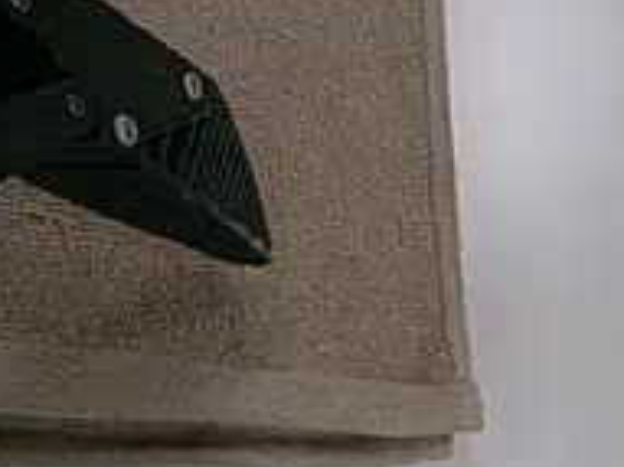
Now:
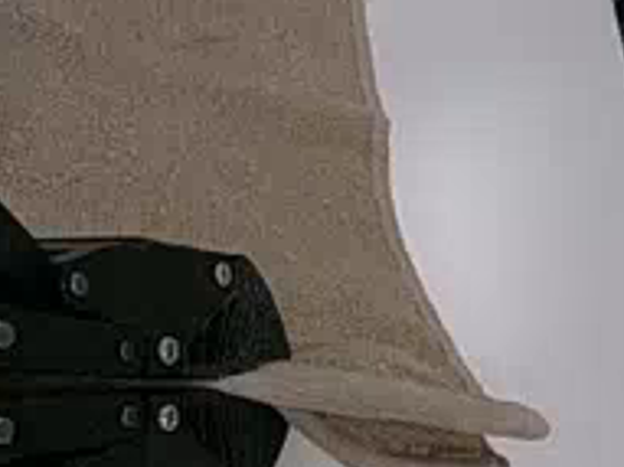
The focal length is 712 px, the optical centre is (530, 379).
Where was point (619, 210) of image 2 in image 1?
out of view
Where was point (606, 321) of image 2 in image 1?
out of view
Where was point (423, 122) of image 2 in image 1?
out of view
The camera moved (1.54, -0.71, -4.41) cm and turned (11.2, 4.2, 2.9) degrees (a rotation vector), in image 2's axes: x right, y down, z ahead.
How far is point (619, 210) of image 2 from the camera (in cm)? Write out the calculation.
Match in image 1: out of view, so can't triangulate
Depth by eye ≈ 48.4 cm
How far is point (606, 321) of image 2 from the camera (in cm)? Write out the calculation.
Match in image 1: out of view, so can't triangulate
Depth by eye ≈ 43.3 cm
